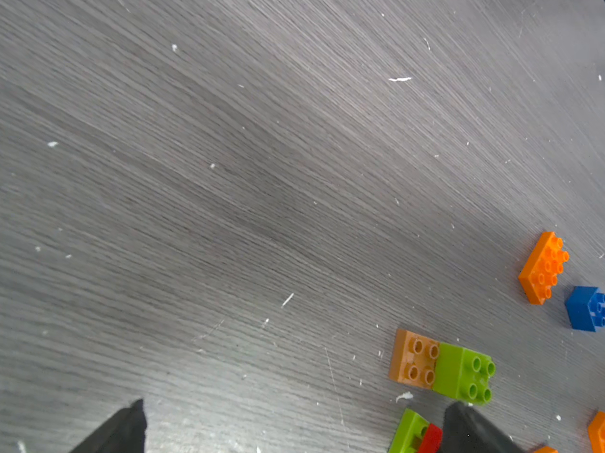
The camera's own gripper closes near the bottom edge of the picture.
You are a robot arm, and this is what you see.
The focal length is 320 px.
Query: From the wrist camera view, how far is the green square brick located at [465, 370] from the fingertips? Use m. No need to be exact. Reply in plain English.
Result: The fingertips are 0.17 meters from the green square brick located at [465, 370].
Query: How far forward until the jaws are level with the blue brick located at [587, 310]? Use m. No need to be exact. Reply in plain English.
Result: I'd say 0.20 meters.
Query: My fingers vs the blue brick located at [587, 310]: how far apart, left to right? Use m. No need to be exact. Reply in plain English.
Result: Around 0.30 meters right.
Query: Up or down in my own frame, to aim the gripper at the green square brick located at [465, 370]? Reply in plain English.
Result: In the gripper frame, pointing straight at the green square brick located at [465, 370] requires the gripper to move down.
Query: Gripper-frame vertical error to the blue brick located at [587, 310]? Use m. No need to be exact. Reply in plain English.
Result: The gripper's vertical error to the blue brick located at [587, 310], expressed in its own frame, is 0.11 meters down.
